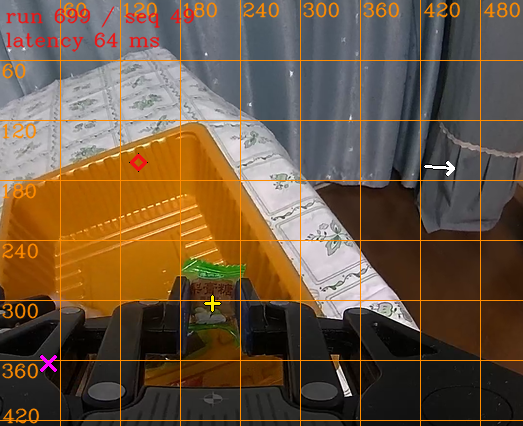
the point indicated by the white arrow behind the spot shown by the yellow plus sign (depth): 0.99m
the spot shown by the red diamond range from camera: 0.34m
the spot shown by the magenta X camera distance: 0.06m
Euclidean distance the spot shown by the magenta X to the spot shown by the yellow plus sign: 0.08m
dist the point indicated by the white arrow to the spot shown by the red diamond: 1.11m
